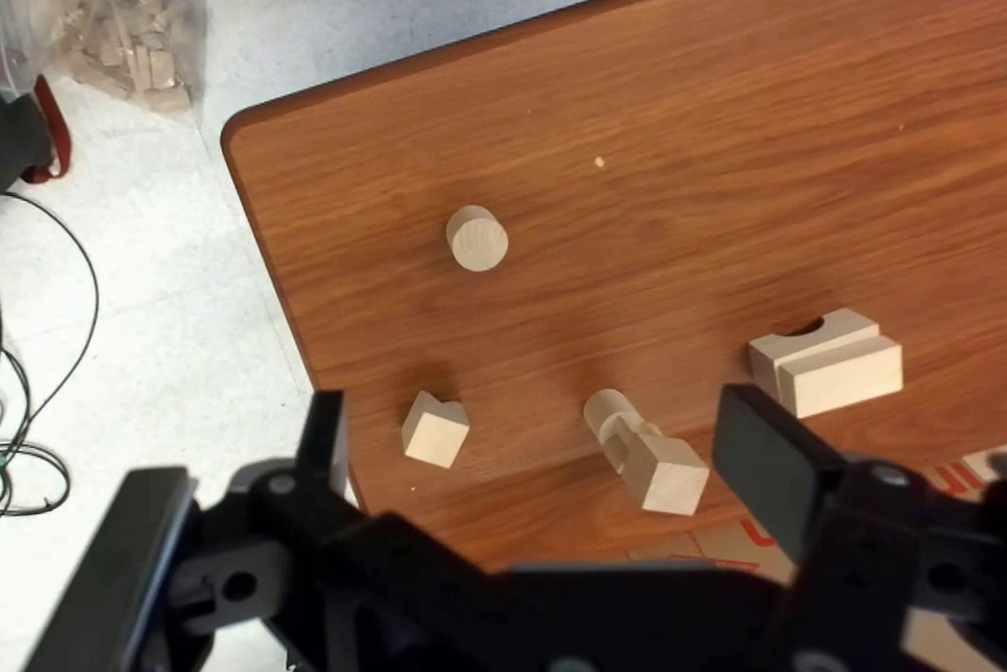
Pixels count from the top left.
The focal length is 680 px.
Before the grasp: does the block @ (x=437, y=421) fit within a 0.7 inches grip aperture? nope
